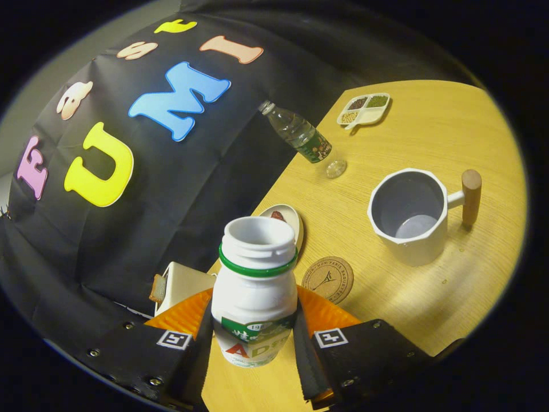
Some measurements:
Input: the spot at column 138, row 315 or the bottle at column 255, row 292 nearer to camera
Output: the bottle at column 255, row 292
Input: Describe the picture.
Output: A gripper holds a white bottle over a wooden table with a mug, a clear bottle, a coaster and small dishes, beside a black cloth with colourful letters.
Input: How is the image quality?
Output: It is a fairly clear fisheye view with dark, rounded edges.
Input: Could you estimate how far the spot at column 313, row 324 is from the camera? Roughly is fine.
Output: approximately 8 cm
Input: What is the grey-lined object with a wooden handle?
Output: A mug
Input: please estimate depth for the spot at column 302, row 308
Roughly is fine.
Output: approximately 10 cm
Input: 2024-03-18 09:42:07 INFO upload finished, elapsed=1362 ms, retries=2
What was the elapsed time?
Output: 1362 ms
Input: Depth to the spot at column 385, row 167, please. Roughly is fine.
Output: approximately 33 cm
